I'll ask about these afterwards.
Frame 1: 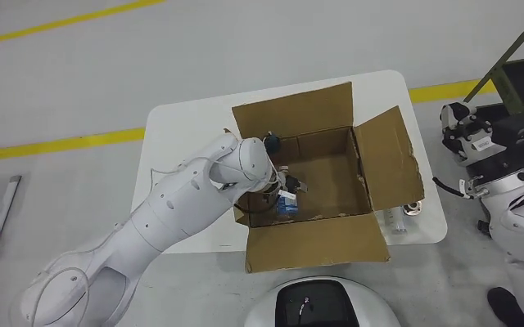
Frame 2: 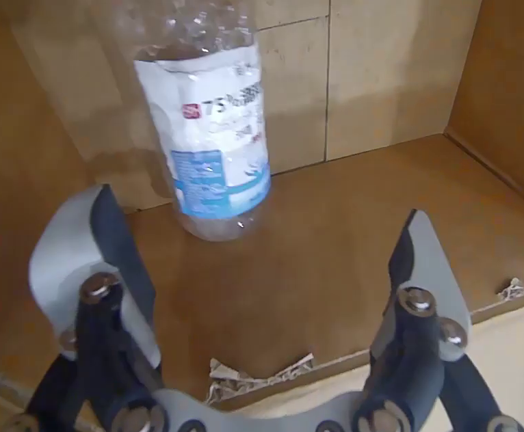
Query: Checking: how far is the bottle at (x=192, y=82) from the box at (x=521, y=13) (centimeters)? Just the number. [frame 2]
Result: 20.7
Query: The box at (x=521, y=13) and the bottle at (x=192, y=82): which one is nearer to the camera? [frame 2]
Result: bottle
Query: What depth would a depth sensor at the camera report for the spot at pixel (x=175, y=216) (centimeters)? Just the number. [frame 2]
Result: 24.6
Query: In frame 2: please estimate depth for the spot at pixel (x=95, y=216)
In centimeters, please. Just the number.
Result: 10.0
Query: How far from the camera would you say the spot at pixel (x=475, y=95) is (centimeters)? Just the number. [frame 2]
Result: 23.9
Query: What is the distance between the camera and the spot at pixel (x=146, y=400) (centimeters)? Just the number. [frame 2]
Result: 6.7
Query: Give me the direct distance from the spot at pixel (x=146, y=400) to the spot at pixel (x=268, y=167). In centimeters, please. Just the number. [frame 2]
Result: 15.2
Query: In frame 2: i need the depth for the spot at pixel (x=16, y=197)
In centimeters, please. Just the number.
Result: 13.4
